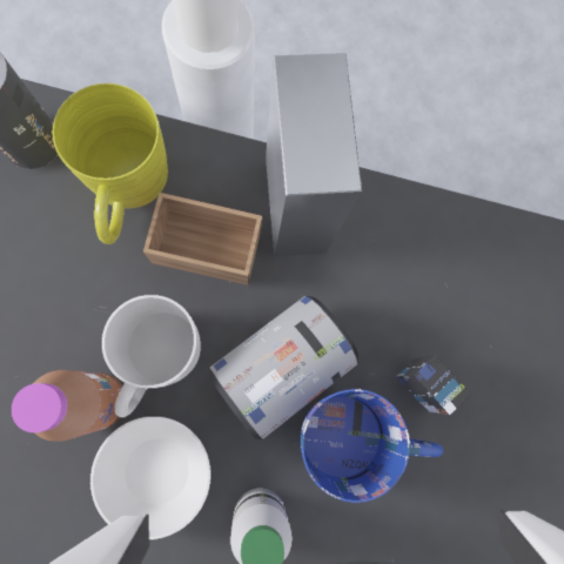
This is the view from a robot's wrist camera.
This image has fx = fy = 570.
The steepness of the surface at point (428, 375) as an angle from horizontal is 1°.
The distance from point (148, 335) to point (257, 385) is 5.0 in.
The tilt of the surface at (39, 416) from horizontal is 0°.
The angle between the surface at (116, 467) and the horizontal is 54°.
